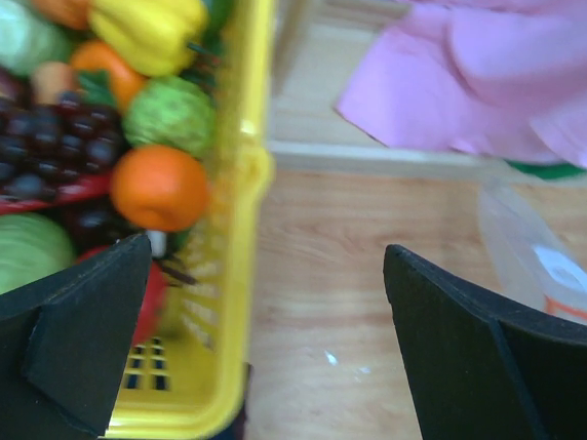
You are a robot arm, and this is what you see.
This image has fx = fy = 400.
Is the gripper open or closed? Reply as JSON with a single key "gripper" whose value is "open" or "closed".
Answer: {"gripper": "open"}
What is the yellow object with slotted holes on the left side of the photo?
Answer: It is a yellow plastic basket.
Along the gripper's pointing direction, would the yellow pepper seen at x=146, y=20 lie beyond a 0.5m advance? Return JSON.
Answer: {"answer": false}
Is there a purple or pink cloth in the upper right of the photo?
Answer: Yes, there is.
